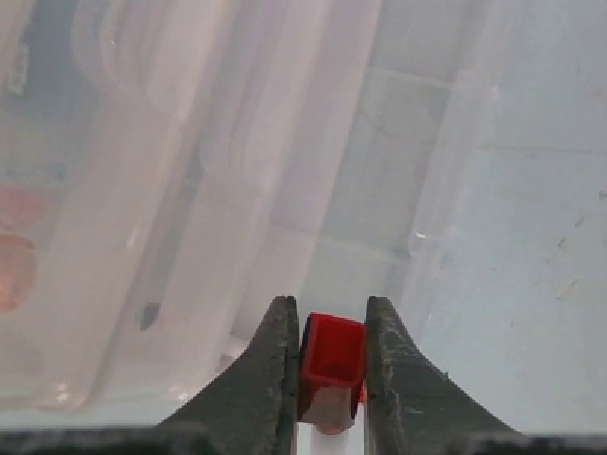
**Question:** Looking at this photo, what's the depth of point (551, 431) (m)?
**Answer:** The depth is 0.253 m.

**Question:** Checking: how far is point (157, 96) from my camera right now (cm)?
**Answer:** It's about 17.2 cm away.

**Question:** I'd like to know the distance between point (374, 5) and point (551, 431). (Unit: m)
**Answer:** Around 0.210 m, point to point.

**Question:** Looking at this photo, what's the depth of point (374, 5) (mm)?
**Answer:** That's 316 mm.

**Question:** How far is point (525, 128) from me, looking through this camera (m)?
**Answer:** It's 0.282 m away.

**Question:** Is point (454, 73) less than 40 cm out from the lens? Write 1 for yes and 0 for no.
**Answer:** 1

